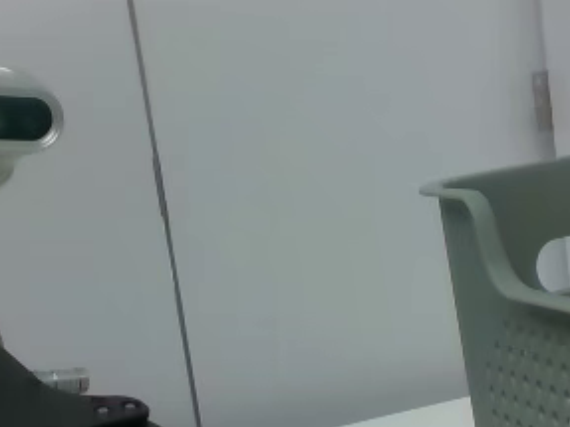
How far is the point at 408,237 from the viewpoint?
96.9 centimetres

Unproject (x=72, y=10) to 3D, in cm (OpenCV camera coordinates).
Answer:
(-15.9, -15.2, 90.1)

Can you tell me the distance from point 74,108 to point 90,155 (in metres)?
0.04

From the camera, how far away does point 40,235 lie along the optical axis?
2.983ft

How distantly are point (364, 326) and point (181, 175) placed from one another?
0.19m

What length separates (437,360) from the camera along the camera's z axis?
3.216ft

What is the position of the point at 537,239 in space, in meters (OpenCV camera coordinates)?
(0.120, 0.012, 0.579)

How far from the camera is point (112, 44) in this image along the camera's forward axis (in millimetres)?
910

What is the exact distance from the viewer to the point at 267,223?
946mm

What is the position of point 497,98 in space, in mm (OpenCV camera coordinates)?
(169, -92, 973)

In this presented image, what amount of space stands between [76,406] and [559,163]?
282mm

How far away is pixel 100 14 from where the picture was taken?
2.971 ft

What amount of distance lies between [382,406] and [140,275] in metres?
0.22

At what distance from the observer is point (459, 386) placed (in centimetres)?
98.2

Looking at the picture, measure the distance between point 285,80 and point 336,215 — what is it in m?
0.11

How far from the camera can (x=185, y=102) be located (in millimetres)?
925

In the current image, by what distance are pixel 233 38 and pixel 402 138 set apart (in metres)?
0.16

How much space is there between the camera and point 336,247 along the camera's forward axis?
95.9cm
